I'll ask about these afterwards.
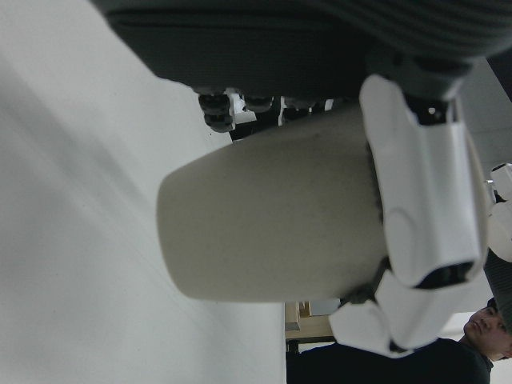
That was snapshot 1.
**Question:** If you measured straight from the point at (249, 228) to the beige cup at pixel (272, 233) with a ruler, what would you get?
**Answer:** 0.7 centimeters

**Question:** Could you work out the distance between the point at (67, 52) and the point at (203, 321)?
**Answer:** 34.9 centimeters

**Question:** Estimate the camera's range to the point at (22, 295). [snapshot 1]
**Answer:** 21.0 centimeters

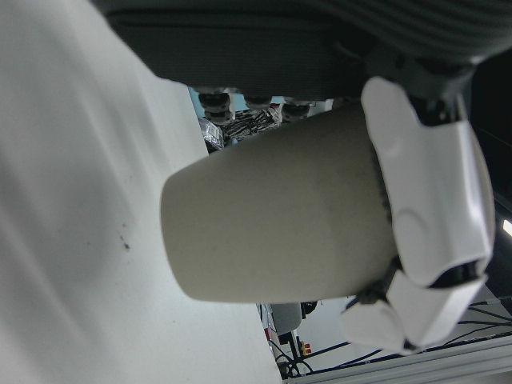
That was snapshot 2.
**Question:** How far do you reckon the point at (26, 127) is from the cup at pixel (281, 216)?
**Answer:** 10.8 centimeters

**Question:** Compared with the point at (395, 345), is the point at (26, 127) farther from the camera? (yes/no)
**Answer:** yes

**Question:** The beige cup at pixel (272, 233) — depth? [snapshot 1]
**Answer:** 10.9 centimeters

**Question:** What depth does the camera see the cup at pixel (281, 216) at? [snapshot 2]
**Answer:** 10.8 centimeters

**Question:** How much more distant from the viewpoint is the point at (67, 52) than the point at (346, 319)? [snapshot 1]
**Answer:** 16.3 centimeters

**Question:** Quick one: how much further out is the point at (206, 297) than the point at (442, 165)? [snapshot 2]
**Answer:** 5.8 centimeters

